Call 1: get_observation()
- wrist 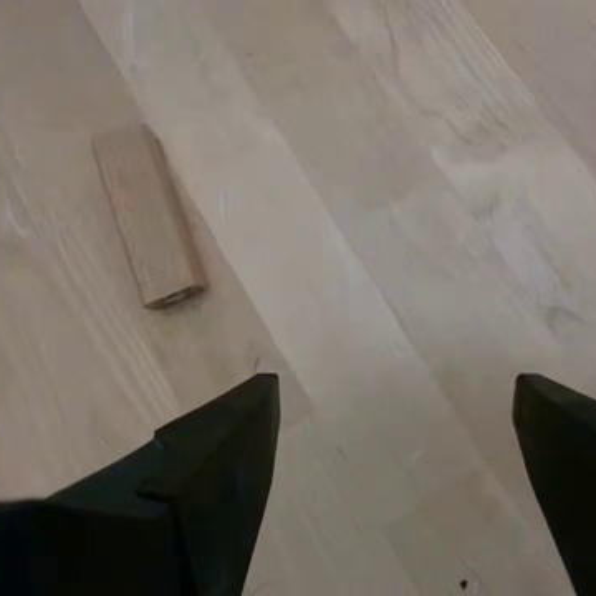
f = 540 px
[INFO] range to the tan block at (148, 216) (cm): 22.0
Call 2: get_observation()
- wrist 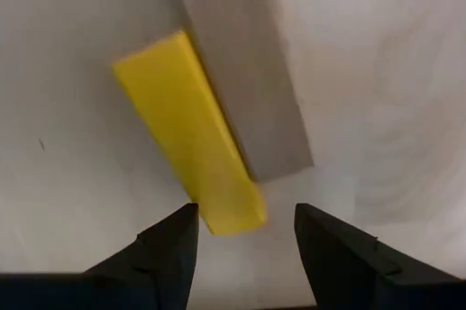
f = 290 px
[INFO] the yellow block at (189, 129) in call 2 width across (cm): 2.1
